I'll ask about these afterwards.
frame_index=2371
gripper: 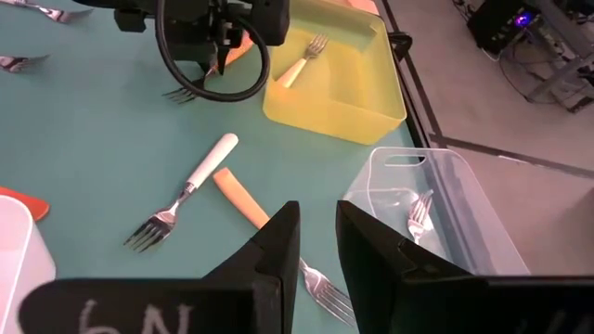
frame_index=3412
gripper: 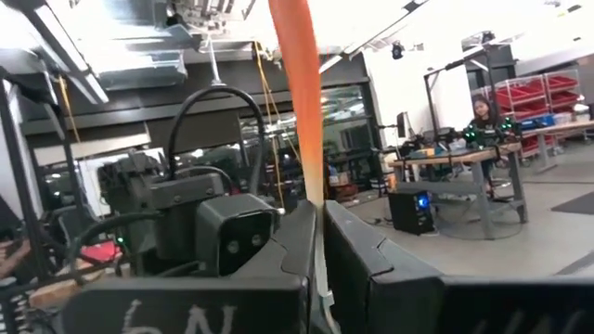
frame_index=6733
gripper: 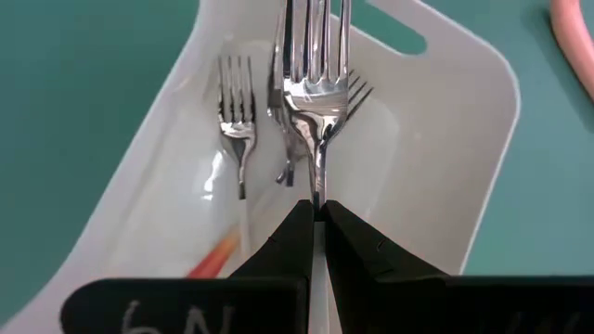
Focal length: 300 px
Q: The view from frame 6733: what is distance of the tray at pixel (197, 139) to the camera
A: 17.5 cm
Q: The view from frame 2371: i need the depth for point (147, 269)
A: 25.8 cm
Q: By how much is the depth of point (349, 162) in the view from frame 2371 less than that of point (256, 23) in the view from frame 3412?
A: 383.0 cm
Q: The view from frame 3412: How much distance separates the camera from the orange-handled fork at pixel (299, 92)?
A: 8.9 cm
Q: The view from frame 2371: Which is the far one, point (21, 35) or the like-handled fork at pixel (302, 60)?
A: the like-handled fork at pixel (302, 60)
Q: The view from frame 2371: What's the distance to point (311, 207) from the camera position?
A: 34.7 cm
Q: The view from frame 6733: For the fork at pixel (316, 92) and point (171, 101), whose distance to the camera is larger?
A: point (171, 101)
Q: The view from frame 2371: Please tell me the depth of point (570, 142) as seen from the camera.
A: 250.1 cm
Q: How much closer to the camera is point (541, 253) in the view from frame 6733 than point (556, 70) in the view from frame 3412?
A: 514.4 cm
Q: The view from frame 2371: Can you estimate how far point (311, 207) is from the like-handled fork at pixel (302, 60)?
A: 24.9 cm
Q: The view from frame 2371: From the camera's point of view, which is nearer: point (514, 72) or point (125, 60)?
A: point (125, 60)
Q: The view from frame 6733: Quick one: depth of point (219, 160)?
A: 17.7 cm
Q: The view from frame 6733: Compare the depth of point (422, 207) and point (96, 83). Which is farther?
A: point (422, 207)
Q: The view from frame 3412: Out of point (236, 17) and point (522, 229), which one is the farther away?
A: point (236, 17)
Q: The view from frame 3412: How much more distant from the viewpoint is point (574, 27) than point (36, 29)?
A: 300.1 cm
